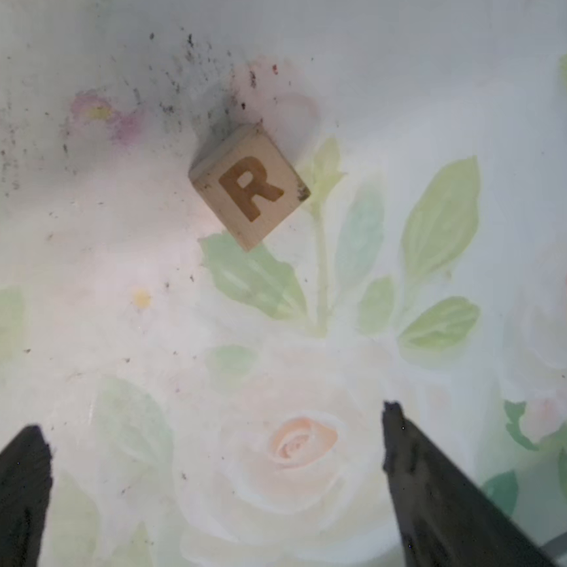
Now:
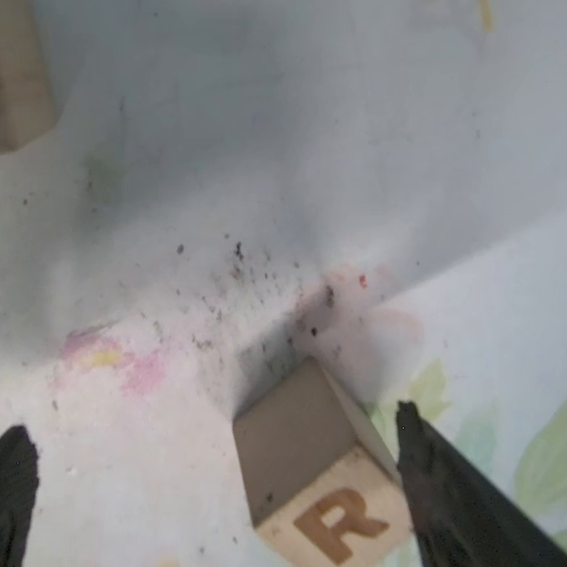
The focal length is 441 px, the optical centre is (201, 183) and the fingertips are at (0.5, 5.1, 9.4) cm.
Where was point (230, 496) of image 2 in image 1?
[187, 237]
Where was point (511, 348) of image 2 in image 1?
[385, 131]
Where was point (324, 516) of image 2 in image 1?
[238, 178]
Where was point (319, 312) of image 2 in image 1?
[246, 91]
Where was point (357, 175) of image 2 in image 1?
out of view
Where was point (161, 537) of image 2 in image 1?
[137, 269]
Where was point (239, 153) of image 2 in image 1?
out of view
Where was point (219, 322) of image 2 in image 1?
[177, 92]
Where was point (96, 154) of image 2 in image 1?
out of view
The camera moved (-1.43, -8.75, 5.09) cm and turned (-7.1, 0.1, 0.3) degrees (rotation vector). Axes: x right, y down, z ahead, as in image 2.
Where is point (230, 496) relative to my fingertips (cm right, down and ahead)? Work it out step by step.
Same point in image 1: (187, 237)
Lens distortion: small
Corrected for the turn = (187, 237) rotated by (7.1, -0.1, -0.3) degrees = (186, 182)
Shift in y = 182 - 496 = -314 px
Pixels from centre = 182 - 183 = -1 px
Depth = (focal length * move down - pixels from centre * move ahead) / shift = (441 * (-8.75) - (-1) * 5.09) / (-314) = (-3858.75 - (-5.09)) / (-314) = -3853.66 / (-314) = 12.3 cm
Right of the camera: about 0.8 cm
Down from the camera: about 8.1 cm
Offset = (right, down, depth) - fingertips = (0.8, 8.1, 12.3) - (0.5, 5.1, 9.4) = (0.3, 3.0, 2.9) cm
Between the fingers? no
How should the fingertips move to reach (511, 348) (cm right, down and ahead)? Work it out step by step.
Same point in image 1: (385, 131)
Lens distortion: small
Corrected for the turn = (385, 131) rotated by (7.1, -0.1, -0.3) degrees = (388, 74)
Shift in y = 74 - 348 = -274 px
Pixels from centre = 74 - 183 = -109 px
Depth = (focal length * move down - pixels from centre * move ahead) / shift = (441 * (-8.75) - (-109) * 5.09) / (-274) = (-3858.75 - (-554.81)) / (-274) = -3303.94 / (-274) = 12.1 cm
Right of the camera: about 8.5 cm
Down from the camera: about 4.2 cm
Offset = (right, down, depth) - fingertips = (8.5, 4.2, 12.1) - (0.5, 5.1, 9.4) = (8.0, -0.9, 2.7) cm
Between the fingers? no
